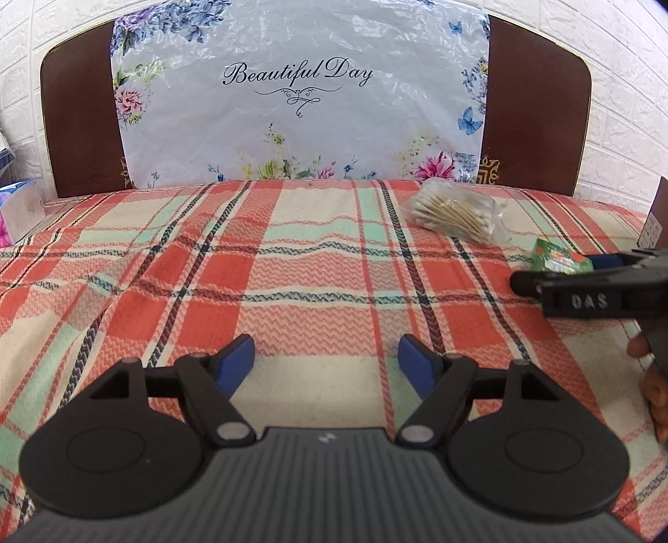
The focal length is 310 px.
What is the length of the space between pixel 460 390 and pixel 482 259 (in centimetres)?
17.8

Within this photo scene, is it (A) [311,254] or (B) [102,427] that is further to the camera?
(A) [311,254]

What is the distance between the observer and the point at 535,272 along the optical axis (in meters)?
0.177

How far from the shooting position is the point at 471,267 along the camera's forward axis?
0.216 m

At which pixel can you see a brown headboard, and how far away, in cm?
(79, 125), 30.3 cm

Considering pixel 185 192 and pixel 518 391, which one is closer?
pixel 518 391

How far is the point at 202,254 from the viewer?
0.708ft

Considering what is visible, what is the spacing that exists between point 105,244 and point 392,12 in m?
0.389

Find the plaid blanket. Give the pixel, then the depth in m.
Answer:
[209,272], 0.201 m

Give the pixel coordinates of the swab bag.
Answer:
(455,217)

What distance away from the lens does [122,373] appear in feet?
0.244

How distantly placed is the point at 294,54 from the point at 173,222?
22.7 centimetres

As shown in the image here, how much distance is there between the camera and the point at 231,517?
3.8 centimetres

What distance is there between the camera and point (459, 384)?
0.077m

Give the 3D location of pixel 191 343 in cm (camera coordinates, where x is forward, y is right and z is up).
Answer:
(15.3, -7.2, -4.0)

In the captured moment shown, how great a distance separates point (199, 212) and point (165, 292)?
110 millimetres

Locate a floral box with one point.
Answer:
[17,209]

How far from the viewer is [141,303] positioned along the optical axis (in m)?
0.172

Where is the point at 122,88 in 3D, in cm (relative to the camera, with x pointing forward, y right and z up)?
(28.4, -25.9, 23.0)

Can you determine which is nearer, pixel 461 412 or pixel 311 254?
pixel 461 412

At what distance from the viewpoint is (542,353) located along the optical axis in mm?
147
